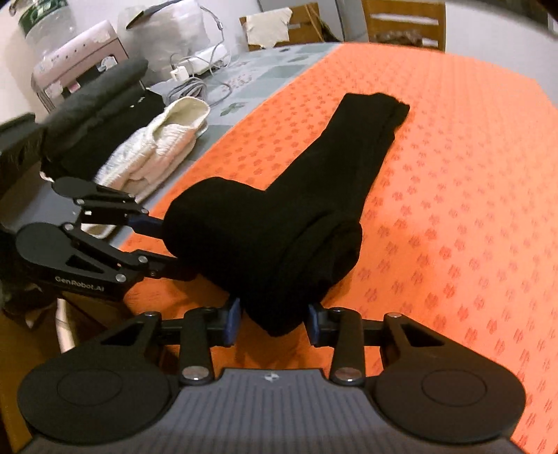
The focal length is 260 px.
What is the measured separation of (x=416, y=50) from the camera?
47.3cm

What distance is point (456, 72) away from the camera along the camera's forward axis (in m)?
0.36

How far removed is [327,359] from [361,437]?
13.8 centimetres

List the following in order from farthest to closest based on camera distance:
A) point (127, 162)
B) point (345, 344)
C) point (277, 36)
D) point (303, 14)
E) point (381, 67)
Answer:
point (277, 36)
point (303, 14)
point (381, 67)
point (127, 162)
point (345, 344)

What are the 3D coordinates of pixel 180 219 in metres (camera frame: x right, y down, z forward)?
(-0.067, -0.011, 0.176)

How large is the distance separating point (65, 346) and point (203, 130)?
15.54 inches

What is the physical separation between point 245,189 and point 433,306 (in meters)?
0.16

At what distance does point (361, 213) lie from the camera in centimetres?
22.7

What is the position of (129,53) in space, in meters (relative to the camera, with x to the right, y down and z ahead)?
(-0.505, -0.635, 0.632)

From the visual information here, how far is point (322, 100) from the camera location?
378 millimetres

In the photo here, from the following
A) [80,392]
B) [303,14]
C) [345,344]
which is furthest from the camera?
[303,14]

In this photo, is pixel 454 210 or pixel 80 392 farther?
pixel 454 210

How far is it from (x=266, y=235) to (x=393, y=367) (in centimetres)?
8.9

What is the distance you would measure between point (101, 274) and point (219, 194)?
0.09 meters

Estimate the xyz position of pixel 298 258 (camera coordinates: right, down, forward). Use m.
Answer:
(0.012, 0.011, 0.122)

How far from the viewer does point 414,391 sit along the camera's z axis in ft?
0.15

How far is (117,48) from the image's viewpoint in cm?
50.0

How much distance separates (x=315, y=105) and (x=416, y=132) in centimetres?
16.9

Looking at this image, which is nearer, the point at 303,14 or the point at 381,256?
the point at 381,256

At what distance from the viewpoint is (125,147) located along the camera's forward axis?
0.32m

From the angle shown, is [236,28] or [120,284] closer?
[120,284]

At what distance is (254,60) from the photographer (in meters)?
0.66

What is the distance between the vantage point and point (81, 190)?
187 mm
